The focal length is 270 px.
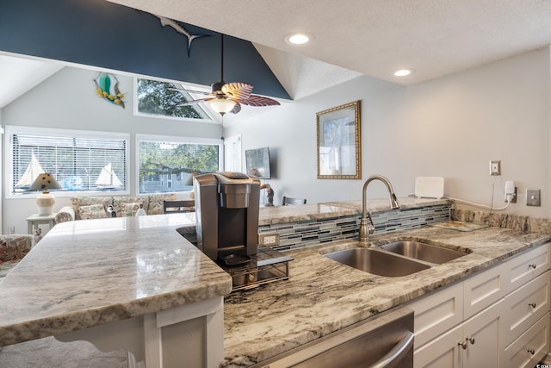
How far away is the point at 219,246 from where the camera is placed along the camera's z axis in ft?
3.44

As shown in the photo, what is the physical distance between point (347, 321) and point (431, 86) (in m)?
2.39

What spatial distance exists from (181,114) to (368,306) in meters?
5.94

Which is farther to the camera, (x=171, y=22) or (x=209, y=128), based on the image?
(x=209, y=128)

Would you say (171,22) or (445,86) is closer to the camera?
(445,86)

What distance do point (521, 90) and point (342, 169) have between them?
1.79m

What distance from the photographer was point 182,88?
18.5 ft

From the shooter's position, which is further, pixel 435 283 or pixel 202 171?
pixel 202 171

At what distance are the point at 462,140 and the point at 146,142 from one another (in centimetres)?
536

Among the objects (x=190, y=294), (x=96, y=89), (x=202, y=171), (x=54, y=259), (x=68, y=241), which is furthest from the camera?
(x=202, y=171)

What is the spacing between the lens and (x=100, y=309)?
17.5 inches

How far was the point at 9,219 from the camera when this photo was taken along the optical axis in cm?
446

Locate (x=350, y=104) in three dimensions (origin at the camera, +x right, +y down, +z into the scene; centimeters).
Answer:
(88, -93, 321)

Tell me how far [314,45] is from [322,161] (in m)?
2.06

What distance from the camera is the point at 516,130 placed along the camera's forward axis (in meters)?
1.93

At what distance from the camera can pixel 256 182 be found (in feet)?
3.49

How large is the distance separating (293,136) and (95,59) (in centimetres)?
264

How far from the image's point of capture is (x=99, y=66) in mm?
2818

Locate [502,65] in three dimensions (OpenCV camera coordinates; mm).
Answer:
(1658, -862, 2000)

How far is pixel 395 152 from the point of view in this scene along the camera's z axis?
2.77 meters

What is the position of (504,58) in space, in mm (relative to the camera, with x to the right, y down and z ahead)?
(1646, -905, 1970)

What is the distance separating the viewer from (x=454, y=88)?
2266mm

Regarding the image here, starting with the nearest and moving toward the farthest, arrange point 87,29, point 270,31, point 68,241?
point 68,241, point 270,31, point 87,29
